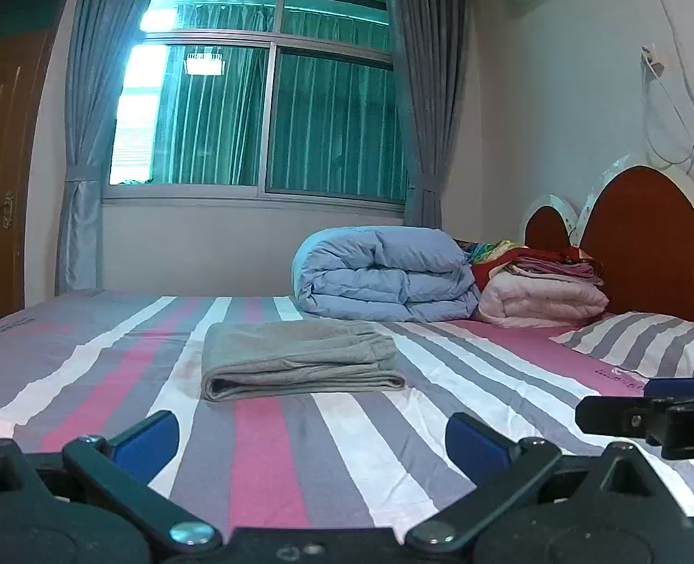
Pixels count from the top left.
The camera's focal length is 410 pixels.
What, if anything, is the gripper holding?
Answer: Nothing; its jaws are open and empty
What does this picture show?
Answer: A bedroom seen from behind a black gripper with blue pads, with a folded grey cloth and piles of folded bedding on a striped bed under a curtained window.
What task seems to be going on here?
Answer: Apparently folding or tidying bedding
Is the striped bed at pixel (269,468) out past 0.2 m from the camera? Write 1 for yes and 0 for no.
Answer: 1
